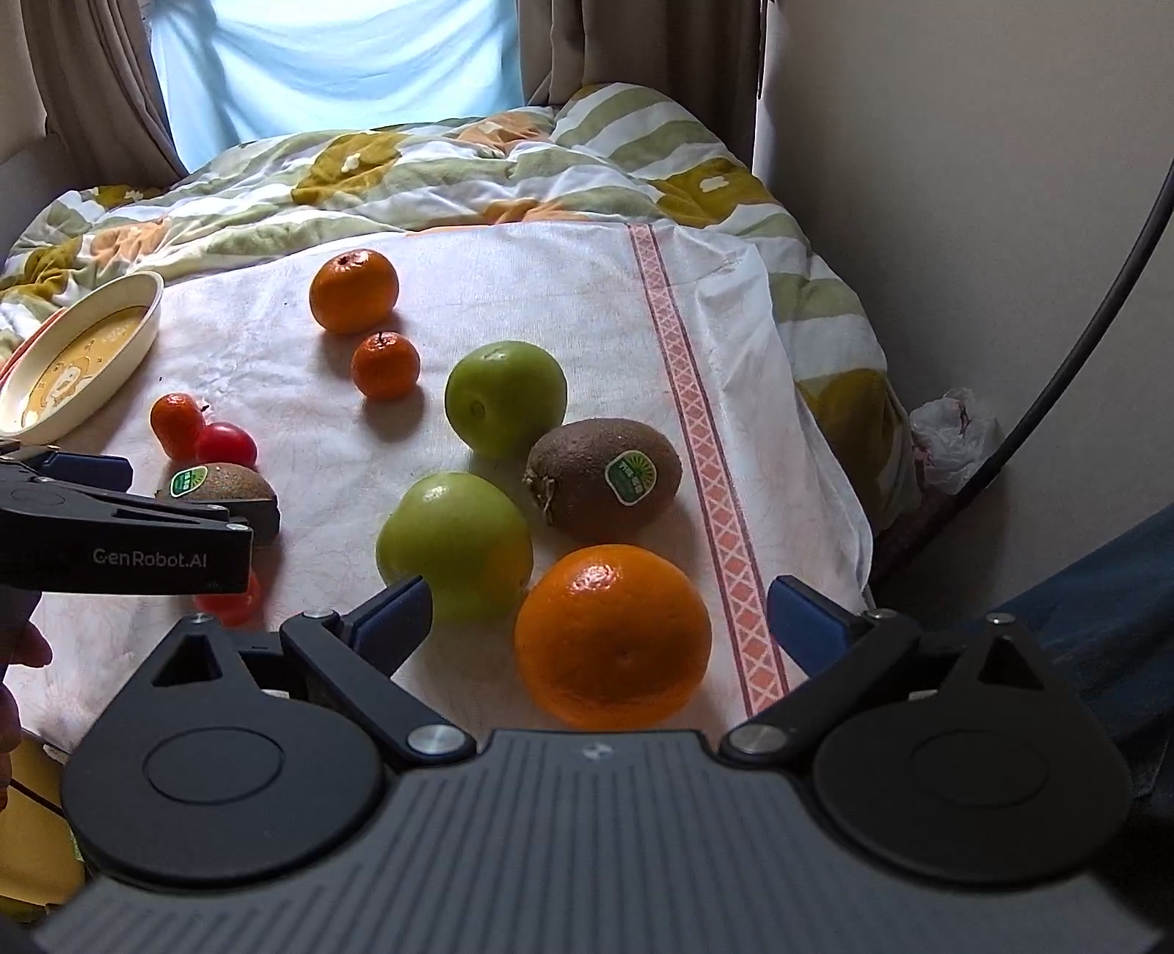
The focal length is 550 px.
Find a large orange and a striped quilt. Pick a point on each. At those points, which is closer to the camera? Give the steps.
Large orange: at (613, 641), depth ~ 14.7 cm
Striped quilt: at (621, 153), depth ~ 96.3 cm
Compare the depths: 14.7 < 96.3
Closer to the camera: large orange
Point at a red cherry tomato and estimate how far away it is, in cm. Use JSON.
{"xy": [221, 442], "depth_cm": 23.2}
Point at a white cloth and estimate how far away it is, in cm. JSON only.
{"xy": [764, 505], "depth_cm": 22.7}
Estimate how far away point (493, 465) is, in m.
0.250
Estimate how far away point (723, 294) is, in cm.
31.6
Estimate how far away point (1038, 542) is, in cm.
52.0
